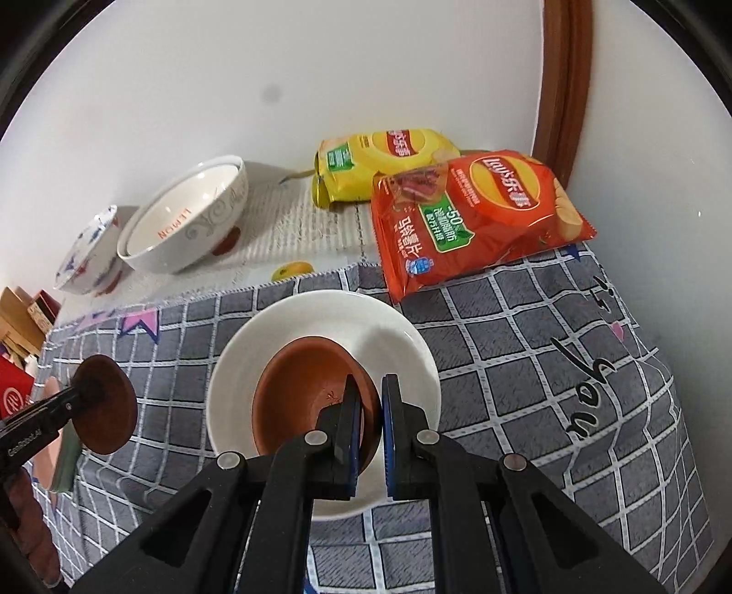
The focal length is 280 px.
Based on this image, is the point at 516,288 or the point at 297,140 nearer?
the point at 516,288

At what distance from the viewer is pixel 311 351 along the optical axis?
118mm

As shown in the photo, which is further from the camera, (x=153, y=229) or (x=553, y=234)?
(x=153, y=229)

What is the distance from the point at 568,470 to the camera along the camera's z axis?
125mm

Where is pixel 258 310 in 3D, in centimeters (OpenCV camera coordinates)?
(-9.6, -0.1, 22.6)

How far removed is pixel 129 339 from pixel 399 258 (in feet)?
1.005

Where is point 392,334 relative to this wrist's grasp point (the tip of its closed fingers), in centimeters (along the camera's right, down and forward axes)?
(1.0, -2.4, 2.2)

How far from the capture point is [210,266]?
0.907 ft

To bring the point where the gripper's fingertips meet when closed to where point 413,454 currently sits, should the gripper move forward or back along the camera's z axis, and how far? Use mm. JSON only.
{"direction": "back", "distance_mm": 54}

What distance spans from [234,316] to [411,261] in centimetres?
15.6

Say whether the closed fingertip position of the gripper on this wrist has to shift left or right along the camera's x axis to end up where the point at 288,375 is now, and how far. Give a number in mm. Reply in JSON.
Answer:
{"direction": "left", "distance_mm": 38}

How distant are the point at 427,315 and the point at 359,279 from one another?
61mm

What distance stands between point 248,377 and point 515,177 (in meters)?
0.250

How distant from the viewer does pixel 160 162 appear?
29.8 centimetres

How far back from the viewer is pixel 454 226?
190 millimetres

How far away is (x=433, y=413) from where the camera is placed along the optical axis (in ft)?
0.388

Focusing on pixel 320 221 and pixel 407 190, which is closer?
pixel 407 190

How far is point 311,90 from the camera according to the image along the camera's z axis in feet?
0.906

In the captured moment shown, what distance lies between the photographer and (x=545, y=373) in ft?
0.544

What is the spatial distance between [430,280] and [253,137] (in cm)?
32.6

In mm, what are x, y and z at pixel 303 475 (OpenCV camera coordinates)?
(-18, 42, 63)

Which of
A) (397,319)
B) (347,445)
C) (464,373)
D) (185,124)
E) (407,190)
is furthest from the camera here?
(185,124)

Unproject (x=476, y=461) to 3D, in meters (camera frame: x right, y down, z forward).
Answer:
(0.030, 0.044, 0.070)

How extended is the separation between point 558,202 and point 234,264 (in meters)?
0.318

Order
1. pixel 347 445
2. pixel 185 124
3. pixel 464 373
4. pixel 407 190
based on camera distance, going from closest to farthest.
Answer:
pixel 347 445, pixel 464 373, pixel 407 190, pixel 185 124

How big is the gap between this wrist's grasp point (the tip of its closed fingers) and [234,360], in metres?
0.083

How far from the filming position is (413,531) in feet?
0.402
